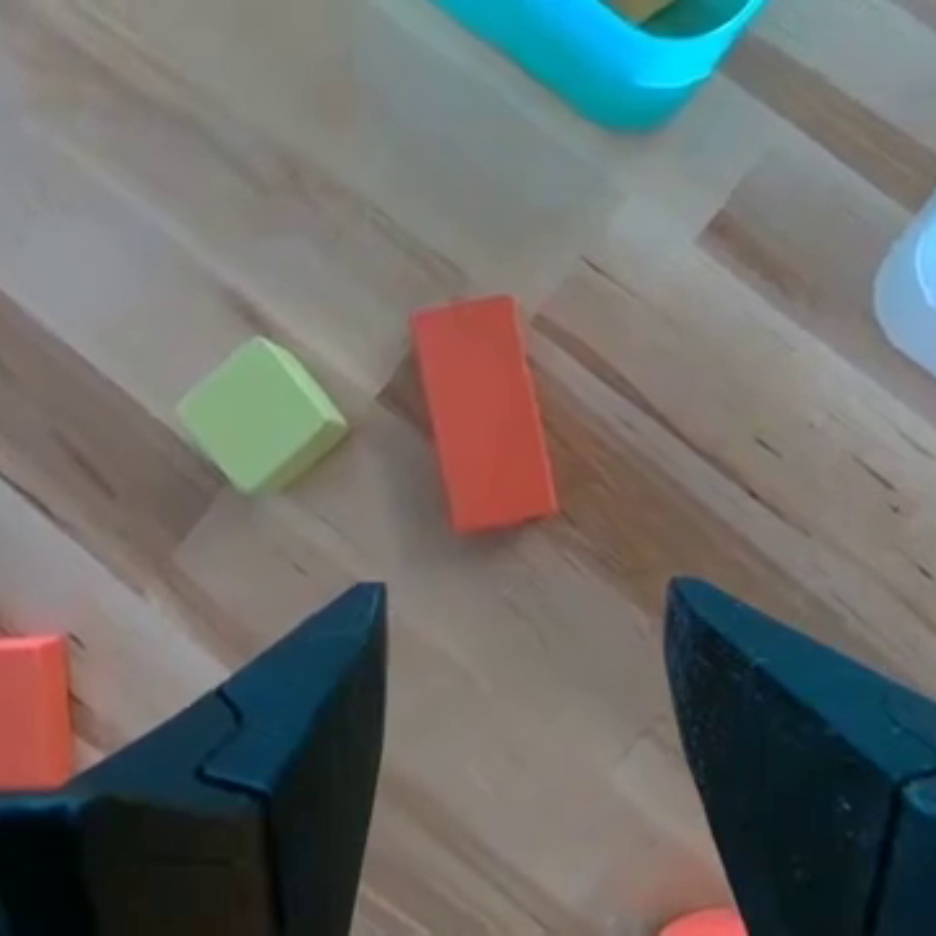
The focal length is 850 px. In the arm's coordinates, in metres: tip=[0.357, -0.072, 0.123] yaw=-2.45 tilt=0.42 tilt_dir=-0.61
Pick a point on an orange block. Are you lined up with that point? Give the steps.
Orange block: at (471, 347)
Spot straight below the gripper: (549, 558)
Error right in the image ≈ -0.020 m
Error up in the image ≈ 0.057 m
Image right, in the arm's axes = (cos(yaw), sin(yaw)) = (cos(-2.45), sin(-2.45)) = (-0.770, -0.638)
Image up, in the arm's axes = (-sin(yaw), cos(yaw)) = (0.638, -0.770)
Move = error right × image right + error up × image up = -0.020 × (-0.770, -0.638) + 0.057 × (0.638, -0.770) = (0.052, -0.031) m
Goal = tip + move = (0.357, -0.072) + (0.052, -0.031) = (0.409, -0.103) m
Distance to move = √(0.052² + (-0.031)²) = 0.061 m
Lined up (within 0.02 m)? 0.061 ≥ 0.02, so no
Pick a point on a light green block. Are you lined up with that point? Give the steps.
Light green block: at (263, 419)
Spot straight below the gripper: (549, 558)
Error right in the image ≈ -0.072 m
Error up in the image ≈ 0.037 m
Image right, in the arm's axes = (cos(yaw), sin(yaw)) = (cos(-2.45), sin(-2.45)) = (-0.770, -0.638)
Image up, in the arm's axes = (-sin(yaw), cos(yaw)) = (0.638, -0.770)
Move = error right × image right + error up × image up = -0.072 × (-0.770, -0.638) + 0.037 × (0.638, -0.770) = (0.079, 0.017) m
Goal = tip + move = (0.357, -0.072) + (0.079, 0.017) = (0.436, -0.055) m
Distance to move = √(0.079² + 0.017²) = 0.081 m
Lined up (within 0.02 m)? 0.081 ≥ 0.02, so no
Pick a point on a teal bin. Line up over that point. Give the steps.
Teal bin: at (627, 68)
Spot straight below the gripper: (549, 558)
Error right in the image ≈ 0.019 m
Error up in the image ≈ 0.112 m
Image right, in the arm's axes = (cos(yaw), sin(yaw)) = (cos(-2.45), sin(-2.45)) = (-0.770, -0.638)
Image up, in the arm's axes = (-sin(yaw), cos(yaw)) = (0.638, -0.770)
Move = error right × image right + error up × image up = 0.019 × (-0.770, -0.638) + 0.112 × (0.638, -0.770) = (0.057, -0.098) m
Goal = tip + move = (0.357, -0.072) + (0.057, -0.098) = (0.414, -0.170) m
Distance to move = √(0.057² + (-0.098)²) = 0.113 m
Lined up before moving (within 0.02 m)? 0.113 ≥ 0.02, so no
